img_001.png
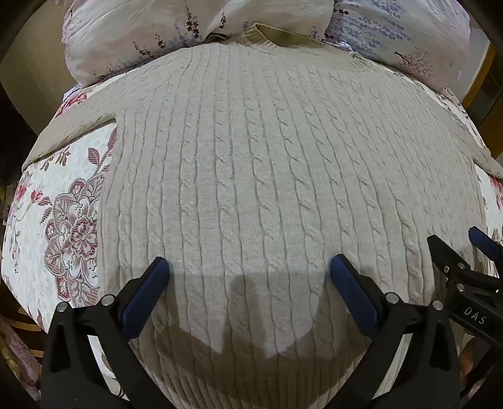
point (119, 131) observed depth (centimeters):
17
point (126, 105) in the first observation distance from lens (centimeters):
19
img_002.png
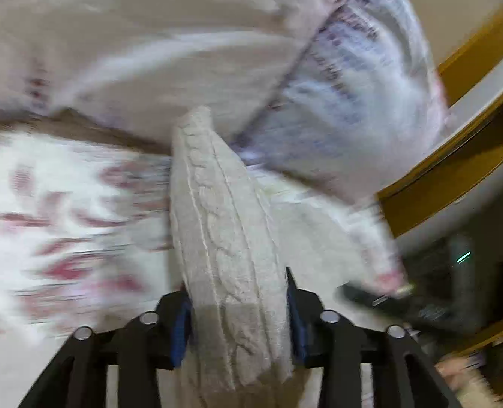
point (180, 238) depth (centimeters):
11
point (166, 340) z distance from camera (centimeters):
6
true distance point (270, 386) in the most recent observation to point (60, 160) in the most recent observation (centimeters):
20
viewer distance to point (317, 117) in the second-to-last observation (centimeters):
17
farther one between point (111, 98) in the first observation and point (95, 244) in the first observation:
point (111, 98) in the first observation
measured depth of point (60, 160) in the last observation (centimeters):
13
